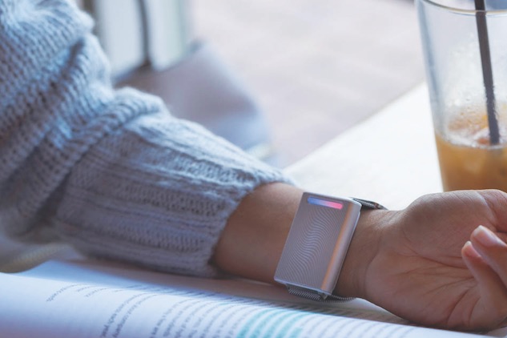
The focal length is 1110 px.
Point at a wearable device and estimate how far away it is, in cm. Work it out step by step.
Location: (319, 244)
Edge pixels: (296, 295), (340, 198)
Apparent size = √((340 - 296)² + (295 - 198)²) = 107 px
True size ≈ 5.8 cm
Distance = focal length · true size / apparent size = 1110 · 5.8 / 107 = 60.2 cm
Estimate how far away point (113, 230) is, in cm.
67.2
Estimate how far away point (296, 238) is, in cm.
61.0
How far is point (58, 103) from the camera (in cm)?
66.9
